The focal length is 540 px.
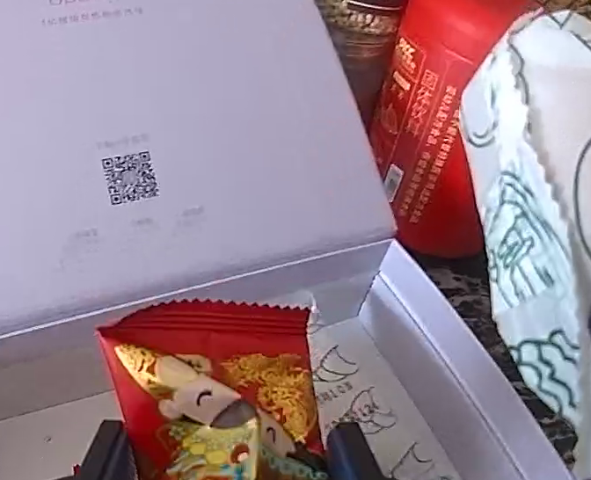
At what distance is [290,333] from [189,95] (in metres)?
0.129

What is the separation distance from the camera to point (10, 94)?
0.605 ft

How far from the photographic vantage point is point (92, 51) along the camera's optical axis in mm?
203

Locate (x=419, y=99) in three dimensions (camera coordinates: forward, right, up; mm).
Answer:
(272, 66, 74)

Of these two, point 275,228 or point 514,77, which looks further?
point 275,228

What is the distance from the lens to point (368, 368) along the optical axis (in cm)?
25.6

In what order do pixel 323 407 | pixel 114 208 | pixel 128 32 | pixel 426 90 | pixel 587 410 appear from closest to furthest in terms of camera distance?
1. pixel 587 410
2. pixel 114 208
3. pixel 128 32
4. pixel 323 407
5. pixel 426 90

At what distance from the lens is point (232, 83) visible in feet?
0.737

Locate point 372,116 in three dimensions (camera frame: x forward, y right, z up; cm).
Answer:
(31.3, 4.6, 7.3)

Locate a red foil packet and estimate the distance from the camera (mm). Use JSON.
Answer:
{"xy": [227, 474], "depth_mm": 94}

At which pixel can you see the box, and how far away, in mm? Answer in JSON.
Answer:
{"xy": [108, 95], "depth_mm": 201}

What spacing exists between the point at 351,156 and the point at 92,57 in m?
0.120

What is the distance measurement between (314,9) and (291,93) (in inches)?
2.21

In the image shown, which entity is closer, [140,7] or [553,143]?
[553,143]

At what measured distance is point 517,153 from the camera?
0.079 metres

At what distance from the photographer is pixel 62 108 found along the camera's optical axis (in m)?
0.192

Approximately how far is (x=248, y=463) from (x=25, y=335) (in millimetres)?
115

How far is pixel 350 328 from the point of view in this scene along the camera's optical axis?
0.271 meters

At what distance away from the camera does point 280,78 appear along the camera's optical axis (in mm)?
235
